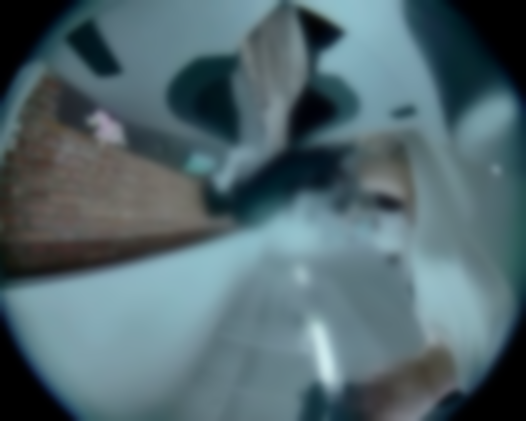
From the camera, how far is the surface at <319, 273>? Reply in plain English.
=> That's 13.9 feet.
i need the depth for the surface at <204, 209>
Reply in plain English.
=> Close to 4.5 feet.
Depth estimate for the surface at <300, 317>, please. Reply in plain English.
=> Somewhere near 5.6 feet.
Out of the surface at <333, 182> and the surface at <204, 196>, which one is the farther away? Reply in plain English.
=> The surface at <204, 196>, I'd say.
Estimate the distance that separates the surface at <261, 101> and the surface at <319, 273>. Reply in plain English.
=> About 17.5 feet.
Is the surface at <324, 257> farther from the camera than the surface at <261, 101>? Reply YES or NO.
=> YES
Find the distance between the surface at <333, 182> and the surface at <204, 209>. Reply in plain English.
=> About 4.7 feet apart.
